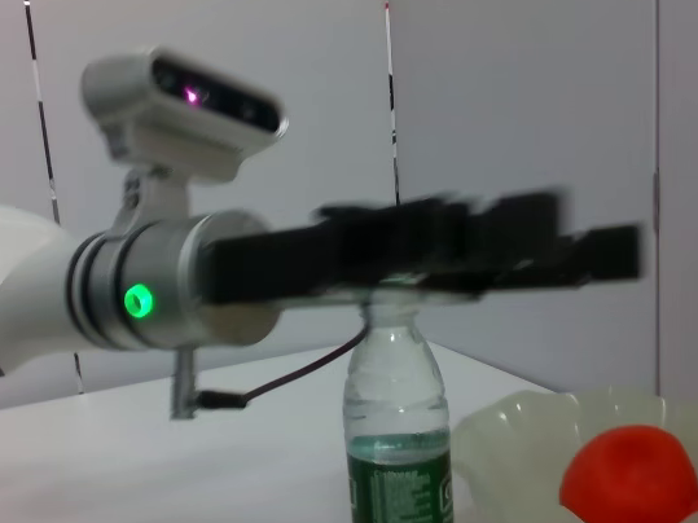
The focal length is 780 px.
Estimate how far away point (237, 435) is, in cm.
70.5
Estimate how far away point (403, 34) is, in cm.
93.5
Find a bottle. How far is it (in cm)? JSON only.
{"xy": [396, 418], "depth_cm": 42.5}
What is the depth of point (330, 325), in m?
0.981
